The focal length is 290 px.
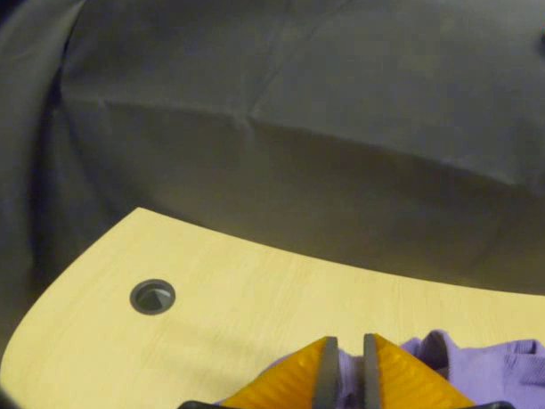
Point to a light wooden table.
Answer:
[212, 320]

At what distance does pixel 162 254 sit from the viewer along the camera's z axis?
14.08 inches

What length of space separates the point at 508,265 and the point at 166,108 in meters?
0.561

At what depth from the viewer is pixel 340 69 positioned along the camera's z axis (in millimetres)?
264

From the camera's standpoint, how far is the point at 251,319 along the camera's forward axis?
0.912ft

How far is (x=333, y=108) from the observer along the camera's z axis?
11.36 inches

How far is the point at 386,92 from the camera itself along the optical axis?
0.254 m

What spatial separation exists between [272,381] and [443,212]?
289mm

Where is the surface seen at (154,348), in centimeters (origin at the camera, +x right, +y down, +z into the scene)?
(-13.0, 15.5, 23.5)

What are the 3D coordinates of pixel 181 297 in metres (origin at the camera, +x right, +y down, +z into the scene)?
(-0.109, 0.114, 0.297)

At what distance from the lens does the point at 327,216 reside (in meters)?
0.360

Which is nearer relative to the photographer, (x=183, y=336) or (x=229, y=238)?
(x=183, y=336)

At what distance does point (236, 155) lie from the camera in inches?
14.85

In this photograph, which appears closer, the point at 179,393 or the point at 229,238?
the point at 179,393

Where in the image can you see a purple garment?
(541,396)

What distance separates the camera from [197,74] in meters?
0.343

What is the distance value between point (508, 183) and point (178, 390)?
0.415 m

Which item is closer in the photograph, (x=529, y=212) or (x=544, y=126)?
(x=544, y=126)

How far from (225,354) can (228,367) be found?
16 millimetres
